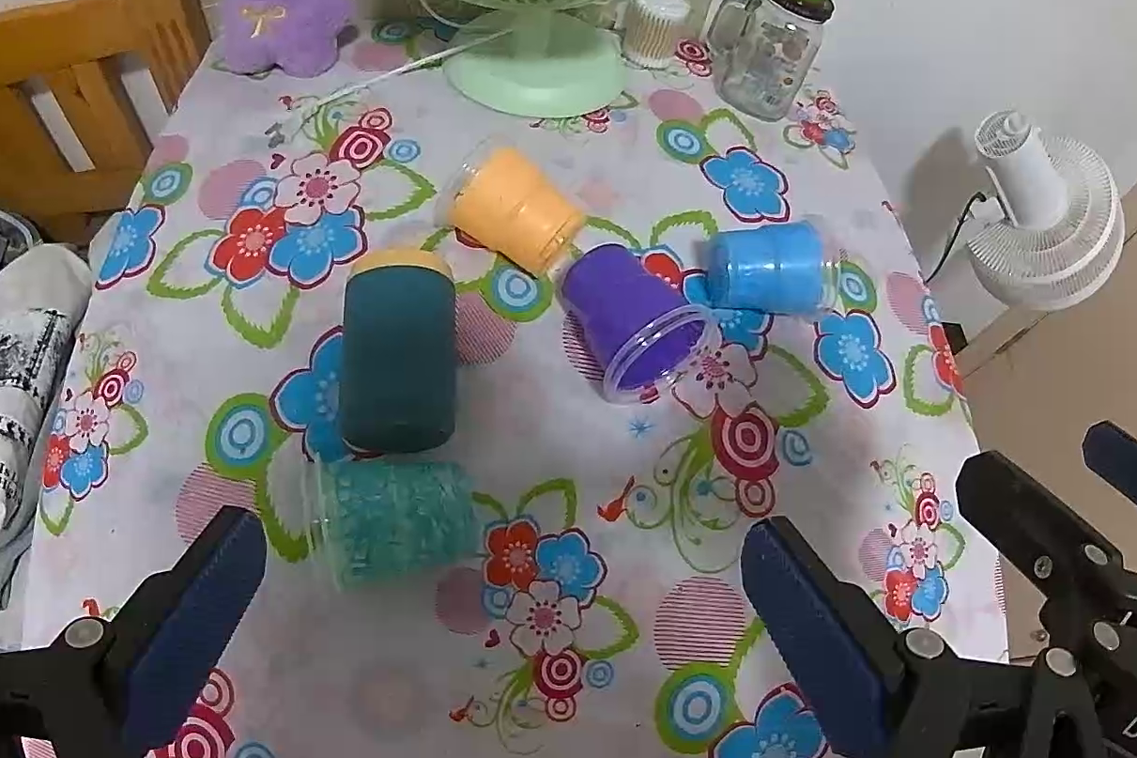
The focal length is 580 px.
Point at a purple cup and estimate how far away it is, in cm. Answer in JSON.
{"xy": [642, 329], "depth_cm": 29.8}
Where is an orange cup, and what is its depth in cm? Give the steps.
Pixel: (501, 201)
Endpoints: (488, 247), (539, 169)
Size in pixels = sqrt((539 - 488)**2 + (247 - 169)**2) = 93 px
Real size ~ 6.1 cm
Depth = focal length * real size / size in pixels = 580 * 6.1 / 93 = 38.0 cm
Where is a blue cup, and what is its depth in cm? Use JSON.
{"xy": [773, 270], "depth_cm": 34.8}
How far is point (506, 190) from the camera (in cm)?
35.2
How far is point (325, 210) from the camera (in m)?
0.417
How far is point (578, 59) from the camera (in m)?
0.490
